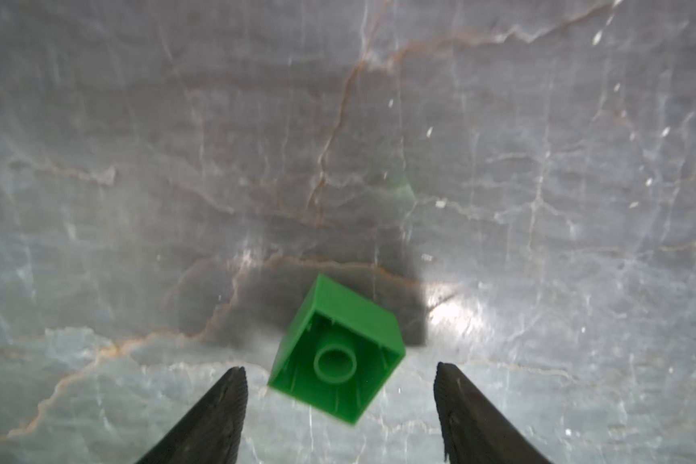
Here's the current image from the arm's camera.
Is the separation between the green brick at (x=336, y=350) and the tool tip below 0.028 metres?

yes

